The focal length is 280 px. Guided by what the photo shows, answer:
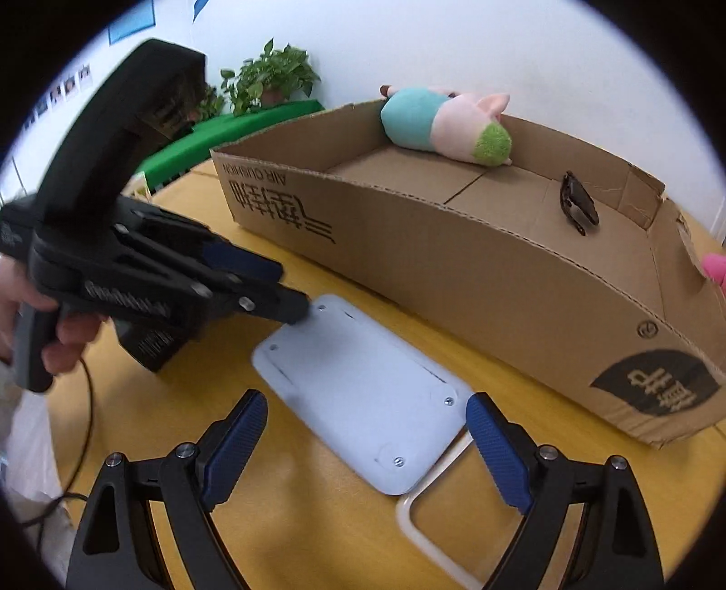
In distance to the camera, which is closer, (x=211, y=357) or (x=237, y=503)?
(x=237, y=503)

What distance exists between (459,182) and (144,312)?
1.042 ft

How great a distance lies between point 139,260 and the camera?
0.076m

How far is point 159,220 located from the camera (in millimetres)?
125

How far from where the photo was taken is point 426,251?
124 mm

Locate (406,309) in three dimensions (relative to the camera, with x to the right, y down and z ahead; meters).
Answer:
(0.027, -0.002, 0.179)

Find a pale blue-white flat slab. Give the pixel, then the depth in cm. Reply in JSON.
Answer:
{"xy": [364, 389], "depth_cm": 12.4}

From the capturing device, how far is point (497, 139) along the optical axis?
256mm

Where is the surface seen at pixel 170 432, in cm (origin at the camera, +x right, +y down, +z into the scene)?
(-12.3, 7.6, 13.3)

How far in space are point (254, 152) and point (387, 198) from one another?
0.702 feet

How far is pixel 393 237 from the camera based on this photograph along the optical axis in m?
0.132

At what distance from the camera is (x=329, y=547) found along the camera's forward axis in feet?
0.312

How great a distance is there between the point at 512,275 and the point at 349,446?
9.8 centimetres

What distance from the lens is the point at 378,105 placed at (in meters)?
0.328

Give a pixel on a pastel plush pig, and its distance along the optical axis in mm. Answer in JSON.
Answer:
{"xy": [448, 124], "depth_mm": 275}

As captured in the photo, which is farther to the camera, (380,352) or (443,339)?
(443,339)

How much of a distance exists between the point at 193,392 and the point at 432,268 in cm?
16.3

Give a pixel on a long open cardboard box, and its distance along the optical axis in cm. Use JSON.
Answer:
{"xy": [476, 276], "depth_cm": 11.4}

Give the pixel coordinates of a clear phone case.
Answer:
(430, 504)

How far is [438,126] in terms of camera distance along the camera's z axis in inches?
11.19

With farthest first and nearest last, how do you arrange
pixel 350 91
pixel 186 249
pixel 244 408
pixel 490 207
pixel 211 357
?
pixel 350 91
pixel 490 207
pixel 211 357
pixel 186 249
pixel 244 408
